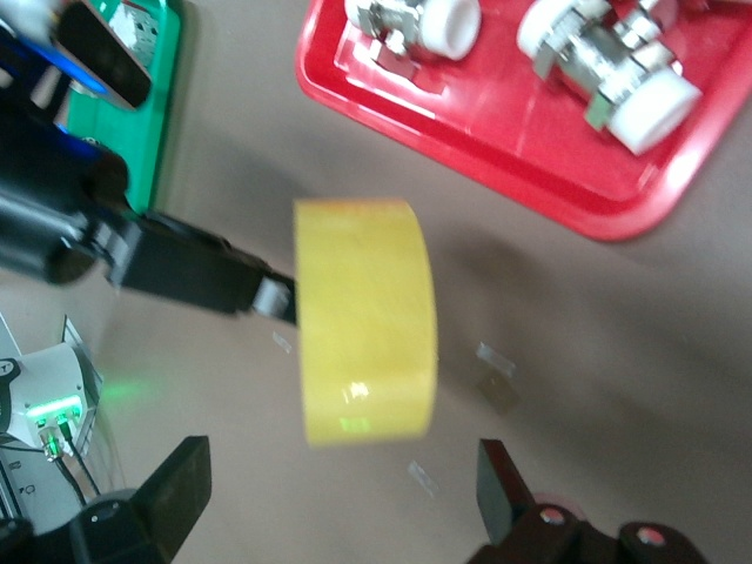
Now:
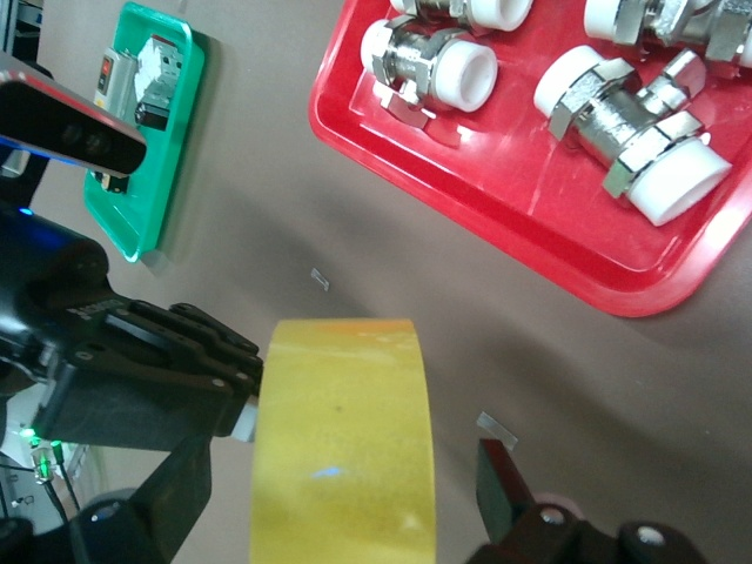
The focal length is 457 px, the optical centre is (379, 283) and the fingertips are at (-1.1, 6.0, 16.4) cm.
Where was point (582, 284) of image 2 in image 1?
[568, 214]
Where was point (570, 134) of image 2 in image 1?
[553, 73]
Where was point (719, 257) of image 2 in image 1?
[692, 179]
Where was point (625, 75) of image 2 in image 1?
[604, 14]
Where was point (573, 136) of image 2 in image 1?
[556, 75]
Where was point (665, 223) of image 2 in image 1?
[643, 151]
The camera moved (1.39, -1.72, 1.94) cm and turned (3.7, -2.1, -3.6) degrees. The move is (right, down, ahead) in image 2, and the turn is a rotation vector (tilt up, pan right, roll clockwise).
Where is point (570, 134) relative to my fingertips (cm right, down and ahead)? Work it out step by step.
Same point in image 1: (553, 73)
Lens distortion: small
Corrected for the turn = (553, 73) rotated by (-3.7, 2.1, 3.6) degrees = (579, 116)
Disparity in y = 116 - 134 = -18 px
Pixels from centre = 116 - 283 = -167 px
Depth = (focal length * move down - pixels from centre * move ahead) / disparity = (457 * (-1.72) - (-167) * 1.94) / (-18) = (-786.04 - (-323.98)) / (-18) = -462.06 / (-18) = 25.7 cm
Right of the camera: about 10.9 cm
Down from the camera: about -8.5 cm
Offset = (right, down, depth) - fingertips = (10.9, -8.5, 25.7) - (-1.1, 6.0, 16.4) = (12.0, -14.5, 9.3) cm
Between the fingers? no
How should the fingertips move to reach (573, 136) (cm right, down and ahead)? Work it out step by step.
Same point in image 1: (556, 75)
Lens distortion: small, but the shift is too small to rely on once the turn is undone
Depth by eye: about 25.0 cm
Right of the camera: about 10.8 cm
Down from the camera: about -8.1 cm
Offset = (right, down, depth) - fingertips = (10.8, -8.1, 25.0) - (-1.1, 6.0, 16.4) = (11.9, -14.1, 8.6) cm
Between the fingers? no
